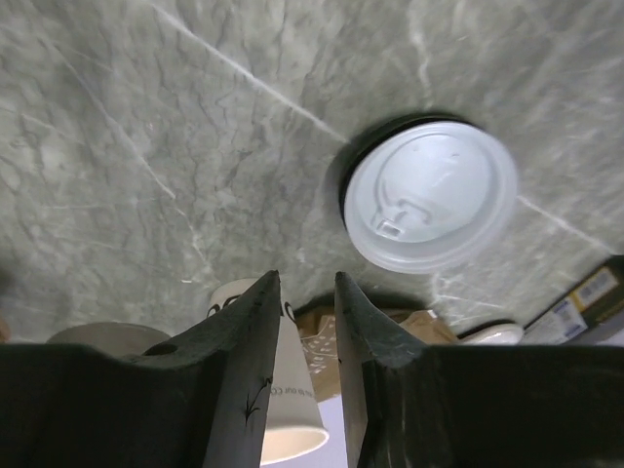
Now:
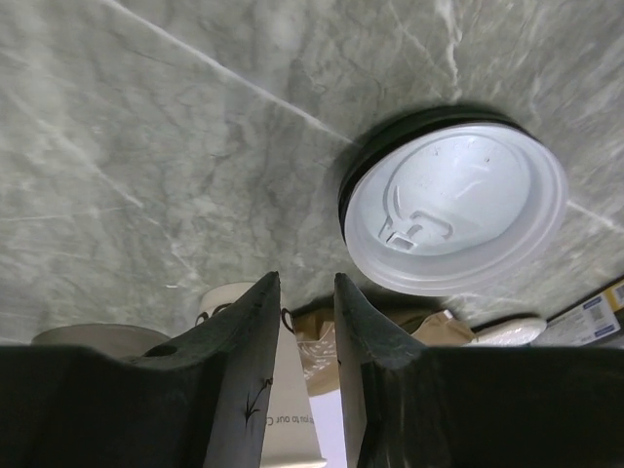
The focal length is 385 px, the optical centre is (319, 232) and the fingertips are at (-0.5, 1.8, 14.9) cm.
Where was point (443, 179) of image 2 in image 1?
[421, 171]
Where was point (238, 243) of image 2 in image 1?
[250, 236]
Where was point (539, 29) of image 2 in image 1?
[485, 55]
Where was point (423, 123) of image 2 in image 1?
[404, 122]
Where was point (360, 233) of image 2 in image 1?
[357, 221]
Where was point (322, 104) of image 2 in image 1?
[327, 110]
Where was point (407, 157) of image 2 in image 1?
[392, 153]
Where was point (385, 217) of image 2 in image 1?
[376, 207]
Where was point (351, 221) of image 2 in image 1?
[349, 209]
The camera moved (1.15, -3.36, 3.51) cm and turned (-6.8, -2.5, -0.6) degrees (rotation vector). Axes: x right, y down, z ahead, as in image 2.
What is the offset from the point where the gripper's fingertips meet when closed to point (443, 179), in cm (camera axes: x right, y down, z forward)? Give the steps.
In image 1: (421, 171)
Lens distortion: small
Without the rotation = (421, 171) rotated by (6.8, 2.5, 0.6) degrees = (443, 123)
Disparity in y = 123 - 179 = -56 px
Pixels from centre = 123 - 232 = -109 px
Depth = (focal length * move down - pixels from centre * move ahead) / disparity = (385 * (-3.36) - (-109) * 3.51) / (-56) = (-1293.6 - (-382.59)) / (-56) = -911.01 / (-56) = 16.3 cm
Right of the camera = (x - centre x) * depth / focal length = (443 - 319) * 16.3 / 385 = 5.2 cm
Down from the camera = (y - centre y) * depth / focal length = (179 - 232) * 16.3 / 385 = -2.2 cm
Offset = (right, down, depth) - fingertips = (5.2, -2.2, 16.3) - (-0.5, 1.8, 14.9) = (5.7, -4.0, 1.4) cm
Between the fingers? no
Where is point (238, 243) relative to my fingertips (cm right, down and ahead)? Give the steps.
In image 1: (250, 236)
Lens distortion: small
Without the rotation = (250, 236) rotated by (6.8, 2.5, 0.6) degrees = (267, 190)
Disparity in y = 190 - 243 = -53 px
Pixels from centre = 190 - 232 = -42 px
Depth = (focal length * move down - pixels from centre * move ahead) / disparity = (385 * (-3.36) - (-42) * 3.51) / (-53) = (-1293.6 - (-147.42)) / (-53) = -1146.18 / (-53) = 21.6 cm
Right of the camera = (x - centre x) * depth / focal length = (238 - 319) * 21.6 / 385 = -4.5 cm
Down from the camera = (y - centre y) * depth / focal length = (243 - 232) * 21.6 / 385 = 0.6 cm
Offset = (right, down, depth) - fingertips = (-4.5, 0.6, 21.6) - (-0.5, 1.8, 14.9) = (-4.0, -1.2, 6.7) cm
Between the fingers? no
